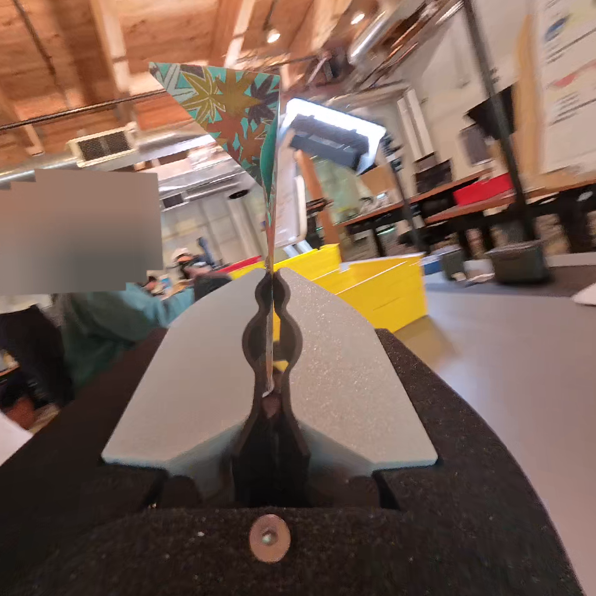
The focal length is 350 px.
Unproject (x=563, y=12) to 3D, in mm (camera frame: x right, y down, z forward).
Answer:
(315, -341, 442)

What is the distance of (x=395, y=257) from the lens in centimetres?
65.3

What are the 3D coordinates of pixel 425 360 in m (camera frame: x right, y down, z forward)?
(0.159, 0.079, 0.461)

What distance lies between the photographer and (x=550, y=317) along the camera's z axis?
459 mm

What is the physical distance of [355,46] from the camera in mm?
4212

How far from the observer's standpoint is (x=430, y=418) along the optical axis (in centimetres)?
7.4

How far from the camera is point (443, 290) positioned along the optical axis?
713 mm

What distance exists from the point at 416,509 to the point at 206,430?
3.9cm

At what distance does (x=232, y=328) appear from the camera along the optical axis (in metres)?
0.10

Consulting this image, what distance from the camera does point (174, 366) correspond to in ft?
0.27

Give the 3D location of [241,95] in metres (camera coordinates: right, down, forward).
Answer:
(-0.018, -0.064, 0.109)

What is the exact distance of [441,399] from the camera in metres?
0.08

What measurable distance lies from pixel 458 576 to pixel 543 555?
1.7 centimetres

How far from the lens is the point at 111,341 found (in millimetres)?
1011
